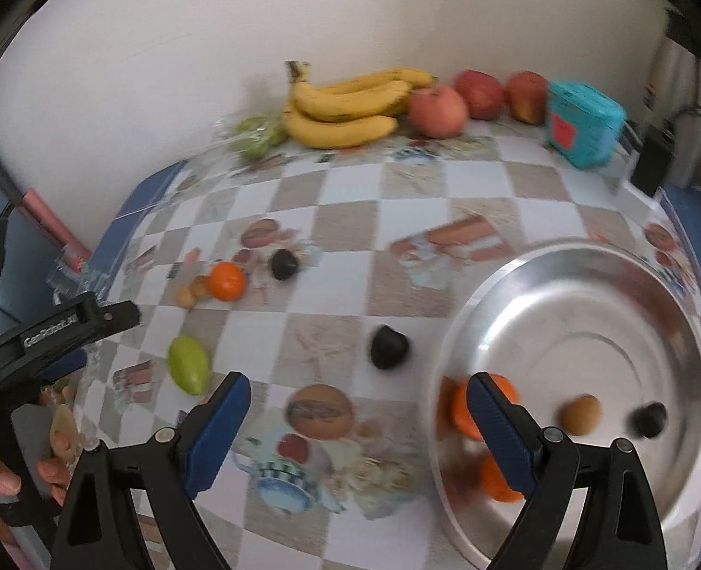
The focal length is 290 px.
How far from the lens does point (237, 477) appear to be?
0.565 ft

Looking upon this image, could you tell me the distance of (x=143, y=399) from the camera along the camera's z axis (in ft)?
0.774

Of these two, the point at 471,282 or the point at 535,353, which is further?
the point at 471,282

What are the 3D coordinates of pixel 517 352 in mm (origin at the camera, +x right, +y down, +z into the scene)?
(114, 45, 169)

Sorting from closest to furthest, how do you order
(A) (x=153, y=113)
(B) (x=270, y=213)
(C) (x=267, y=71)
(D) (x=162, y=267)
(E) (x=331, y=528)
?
1. (E) (x=331, y=528)
2. (B) (x=270, y=213)
3. (D) (x=162, y=267)
4. (C) (x=267, y=71)
5. (A) (x=153, y=113)

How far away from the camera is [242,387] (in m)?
0.101

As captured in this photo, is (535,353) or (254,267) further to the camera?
(254,267)

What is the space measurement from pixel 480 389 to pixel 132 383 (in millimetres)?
352

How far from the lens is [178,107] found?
1.482ft

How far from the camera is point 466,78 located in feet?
0.956

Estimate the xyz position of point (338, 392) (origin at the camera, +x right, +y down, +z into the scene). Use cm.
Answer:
(-0.8, 7.5, 19.3)

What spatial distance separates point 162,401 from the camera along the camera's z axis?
22.7 centimetres

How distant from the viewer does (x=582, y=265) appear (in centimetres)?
16.4

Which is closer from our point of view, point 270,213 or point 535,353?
point 535,353

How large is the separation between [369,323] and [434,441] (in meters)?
0.104

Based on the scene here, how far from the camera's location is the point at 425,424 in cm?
13.7

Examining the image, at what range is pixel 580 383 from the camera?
142 millimetres

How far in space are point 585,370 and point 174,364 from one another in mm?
325

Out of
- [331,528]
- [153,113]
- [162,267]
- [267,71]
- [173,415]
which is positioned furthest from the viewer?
[153,113]

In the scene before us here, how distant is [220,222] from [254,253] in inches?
3.83

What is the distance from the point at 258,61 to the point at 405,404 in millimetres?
546

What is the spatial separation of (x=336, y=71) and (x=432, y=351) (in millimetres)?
444

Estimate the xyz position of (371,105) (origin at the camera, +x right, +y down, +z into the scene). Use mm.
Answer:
(25, -223, 307)
